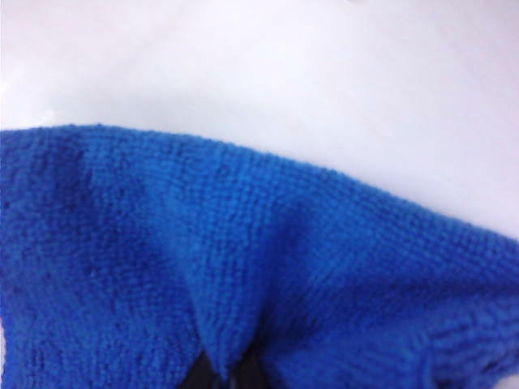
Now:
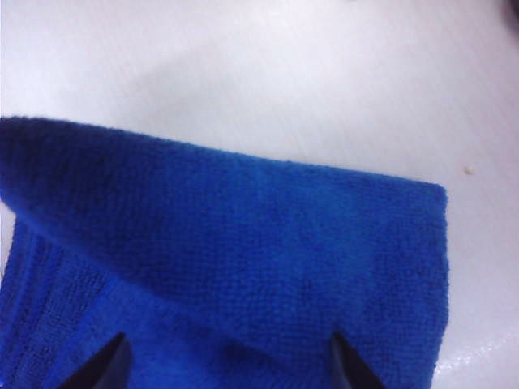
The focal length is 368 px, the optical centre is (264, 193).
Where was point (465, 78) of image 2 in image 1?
out of view
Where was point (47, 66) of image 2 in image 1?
out of view
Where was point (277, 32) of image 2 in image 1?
out of view
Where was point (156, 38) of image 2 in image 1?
out of view
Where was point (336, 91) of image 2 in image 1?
out of view
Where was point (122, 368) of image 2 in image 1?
on the gripper
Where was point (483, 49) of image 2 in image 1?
out of view
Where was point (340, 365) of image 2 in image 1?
on the gripper
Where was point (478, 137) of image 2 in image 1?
out of view
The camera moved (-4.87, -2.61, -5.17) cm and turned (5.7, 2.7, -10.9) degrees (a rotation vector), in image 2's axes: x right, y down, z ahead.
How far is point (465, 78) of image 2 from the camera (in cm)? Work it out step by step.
Match in image 1: out of view, so can't triangulate
Estimated depth: about 15.8 cm
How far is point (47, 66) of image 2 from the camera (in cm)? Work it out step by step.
Match in image 1: out of view, so can't triangulate
Estimated depth: about 18.2 cm
